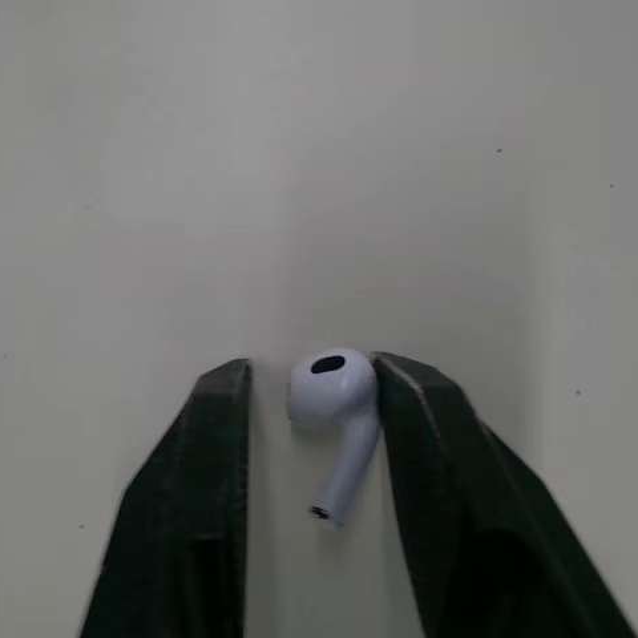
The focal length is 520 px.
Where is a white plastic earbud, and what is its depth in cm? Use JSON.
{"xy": [332, 388], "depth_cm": 9.2}
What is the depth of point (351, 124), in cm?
10.3
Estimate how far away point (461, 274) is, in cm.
10.1
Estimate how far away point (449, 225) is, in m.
0.102
